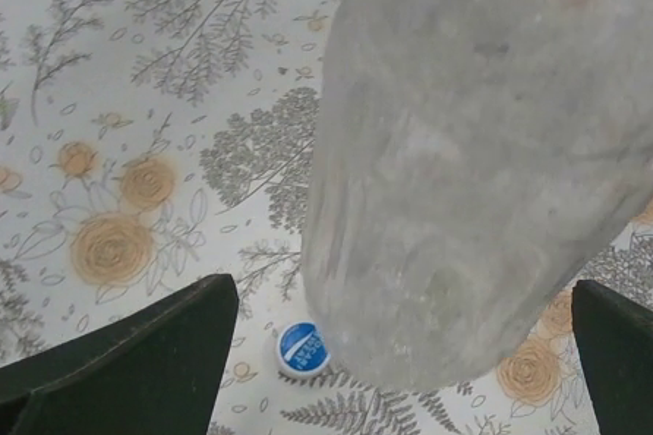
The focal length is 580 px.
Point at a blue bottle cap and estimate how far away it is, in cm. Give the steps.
Pixel: (303, 356)
Edges: (288, 326), (311, 377)
Size in the image = √((311 − 288)² + (377 − 326)²) = 56 px
Physical size ≈ 2.8 cm
Distance from the camera = focal length × physical size ÷ size in the image = 580 × 2.8 ÷ 56 = 29.0 cm
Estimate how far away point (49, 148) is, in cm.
30.9
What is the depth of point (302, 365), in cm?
29.0
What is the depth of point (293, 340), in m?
0.292
